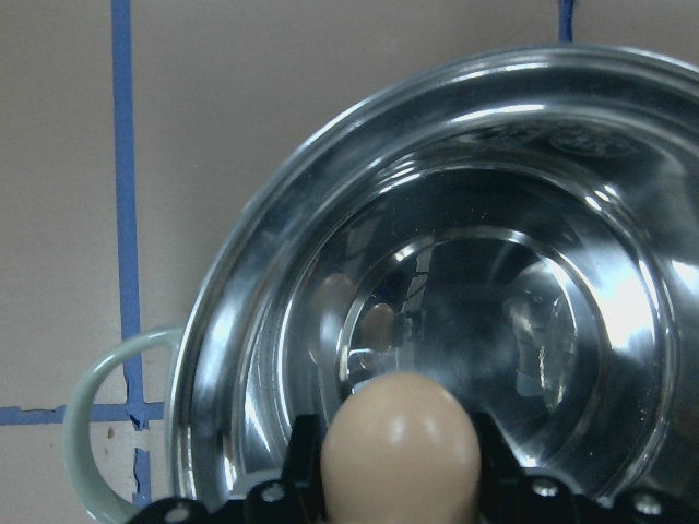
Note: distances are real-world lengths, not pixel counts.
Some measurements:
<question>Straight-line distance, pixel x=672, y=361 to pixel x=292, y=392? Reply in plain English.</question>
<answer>roughly 0.179 meters</answer>
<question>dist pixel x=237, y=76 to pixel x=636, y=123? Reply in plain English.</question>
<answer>Approximately 0.195 meters.</answer>
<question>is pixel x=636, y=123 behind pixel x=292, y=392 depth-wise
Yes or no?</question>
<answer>no</answer>
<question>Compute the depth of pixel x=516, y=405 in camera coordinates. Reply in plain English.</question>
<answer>The depth is 0.250 meters.</answer>
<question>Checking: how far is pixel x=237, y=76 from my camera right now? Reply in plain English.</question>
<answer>I'd estimate 0.272 meters.</answer>
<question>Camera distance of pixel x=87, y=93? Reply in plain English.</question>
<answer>The camera is 0.268 meters from pixel x=87, y=93.</answer>
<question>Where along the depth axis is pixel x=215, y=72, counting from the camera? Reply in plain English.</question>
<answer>That's 0.271 meters.</answer>
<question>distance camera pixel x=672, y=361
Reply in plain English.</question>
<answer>0.239 meters from the camera.</answer>
